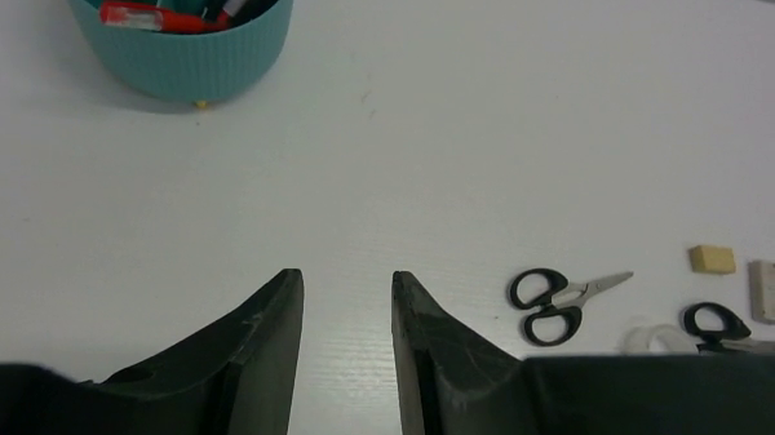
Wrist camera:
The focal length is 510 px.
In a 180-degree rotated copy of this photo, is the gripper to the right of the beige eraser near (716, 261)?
Yes

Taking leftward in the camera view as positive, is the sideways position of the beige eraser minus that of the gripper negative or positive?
Negative

